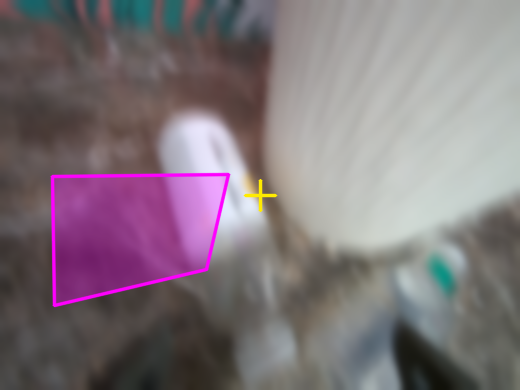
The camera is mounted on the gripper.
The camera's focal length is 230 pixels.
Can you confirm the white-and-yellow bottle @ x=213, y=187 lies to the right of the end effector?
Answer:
no
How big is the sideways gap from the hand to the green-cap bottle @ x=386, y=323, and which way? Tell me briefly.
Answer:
0.073 meters right, approximately.
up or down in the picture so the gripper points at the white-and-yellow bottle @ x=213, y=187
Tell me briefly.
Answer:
Direction: up.
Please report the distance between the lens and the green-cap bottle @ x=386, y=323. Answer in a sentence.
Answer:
I'd estimate 0.157 meters.
